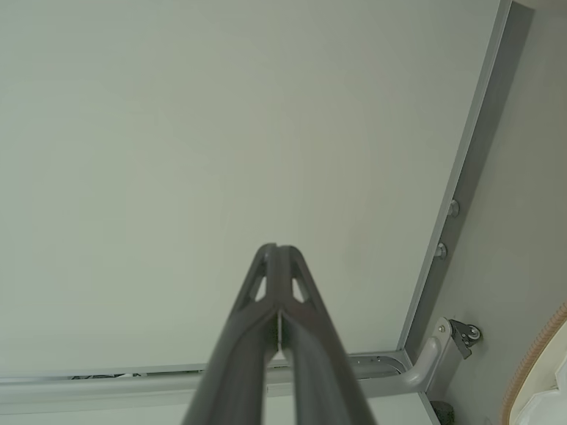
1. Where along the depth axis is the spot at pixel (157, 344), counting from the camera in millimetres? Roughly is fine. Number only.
808
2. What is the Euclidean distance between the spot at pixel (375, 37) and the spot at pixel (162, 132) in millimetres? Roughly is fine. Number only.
376
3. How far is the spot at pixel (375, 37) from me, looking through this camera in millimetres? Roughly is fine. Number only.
575
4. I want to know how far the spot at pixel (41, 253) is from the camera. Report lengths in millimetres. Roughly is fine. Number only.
657
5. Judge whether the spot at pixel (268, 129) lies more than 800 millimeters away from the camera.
No.
